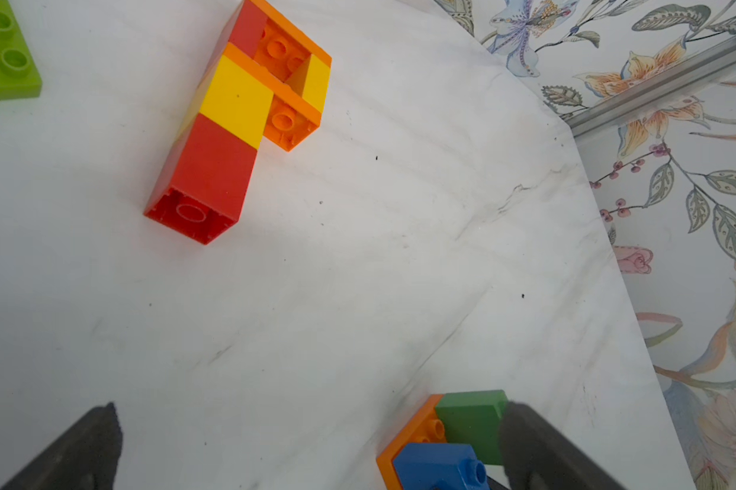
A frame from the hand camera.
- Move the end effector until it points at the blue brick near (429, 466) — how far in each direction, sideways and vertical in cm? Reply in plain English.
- Approximately 5cm right and 9cm down.
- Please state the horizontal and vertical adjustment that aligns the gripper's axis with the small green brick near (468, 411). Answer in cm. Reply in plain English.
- Move 8cm right and 10cm down.
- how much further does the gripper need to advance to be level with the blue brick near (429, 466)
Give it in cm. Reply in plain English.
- The blue brick near (429, 466): 5cm.
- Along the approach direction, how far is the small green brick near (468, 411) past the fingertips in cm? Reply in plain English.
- 8cm along the approach axis.
